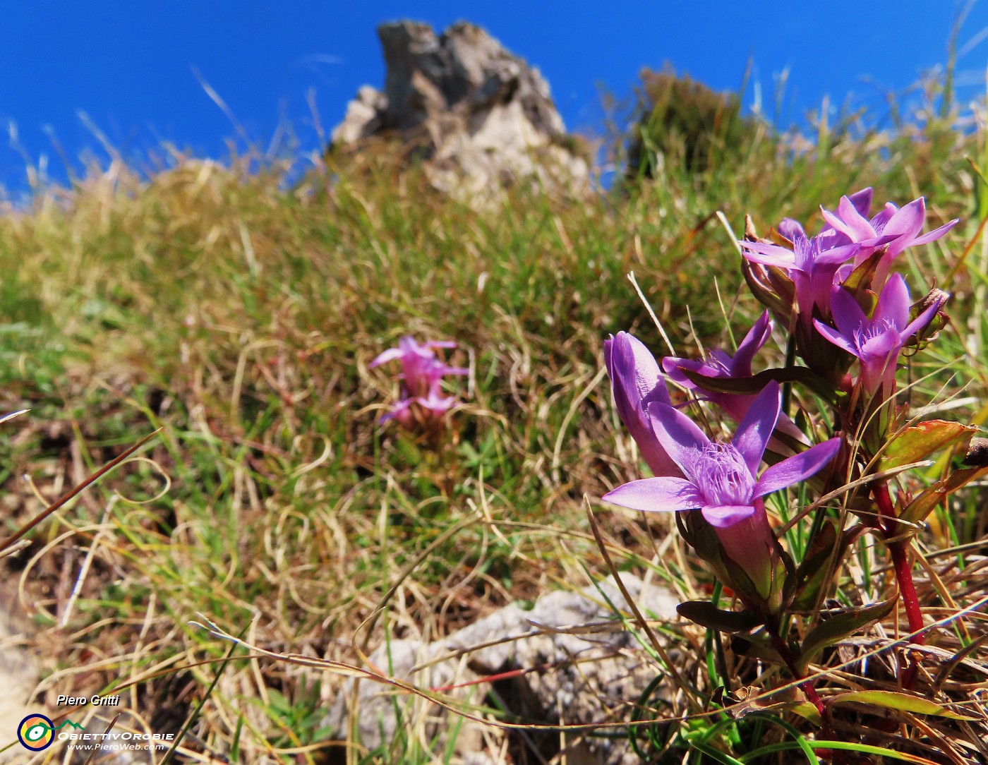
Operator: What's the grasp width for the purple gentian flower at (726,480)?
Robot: I'd estimate 1.2 in.
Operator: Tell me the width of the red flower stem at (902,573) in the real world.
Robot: Around 0.1 in across.
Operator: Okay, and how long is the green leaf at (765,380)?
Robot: Estimated 1.0 in.
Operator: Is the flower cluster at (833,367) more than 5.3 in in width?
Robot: No
